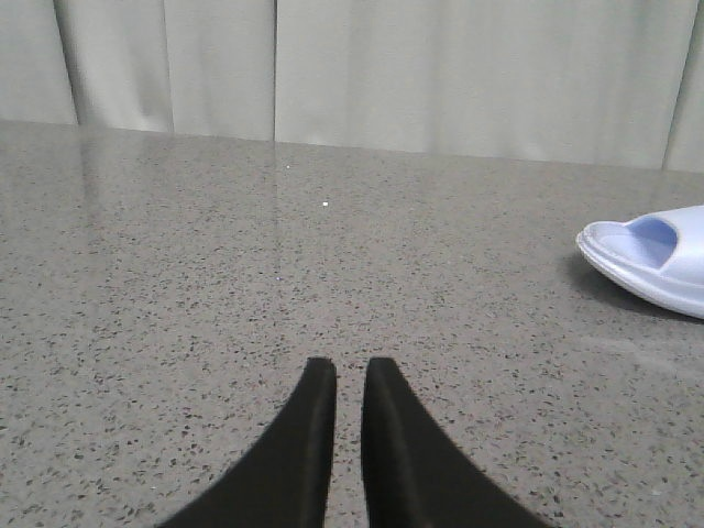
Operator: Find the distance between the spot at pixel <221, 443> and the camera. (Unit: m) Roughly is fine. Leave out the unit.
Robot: 0.21
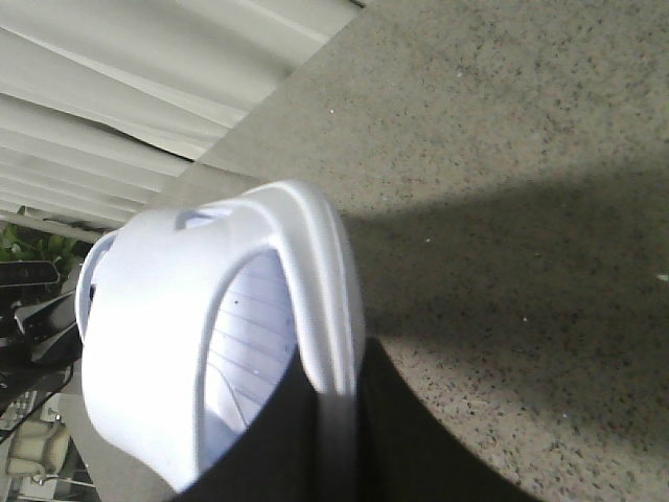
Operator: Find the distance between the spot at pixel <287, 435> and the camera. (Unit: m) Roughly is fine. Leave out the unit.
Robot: 0.08
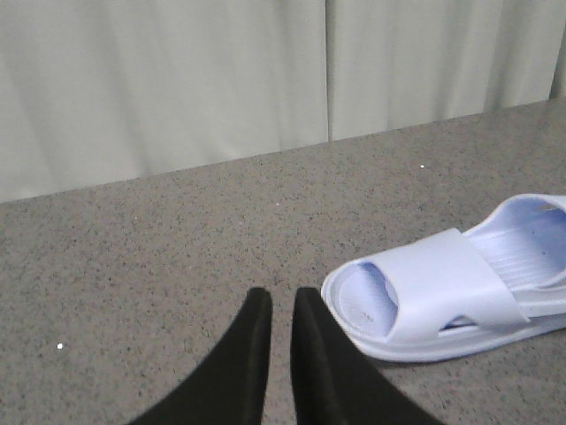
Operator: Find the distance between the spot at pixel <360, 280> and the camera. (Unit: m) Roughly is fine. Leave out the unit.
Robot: 0.34
